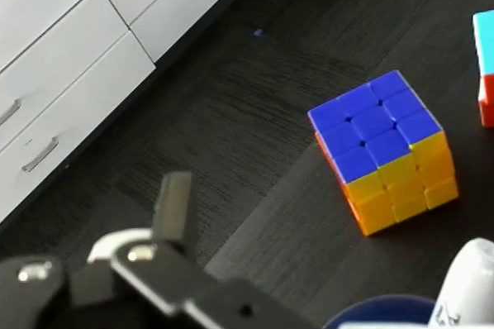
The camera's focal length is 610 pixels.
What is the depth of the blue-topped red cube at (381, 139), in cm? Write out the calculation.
Actual size ~ 8.0 cm
Endpoints: (357, 88), (417, 213)
Size in the image = sqrt((417 - 357)**2 + (213 - 88)**2) = 139 px
Depth = focal length * actual size / size in the image = 610 * 8.0 / 139 = 35.1 cm
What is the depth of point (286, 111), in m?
1.704
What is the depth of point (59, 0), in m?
1.583
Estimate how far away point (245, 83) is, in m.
1.848
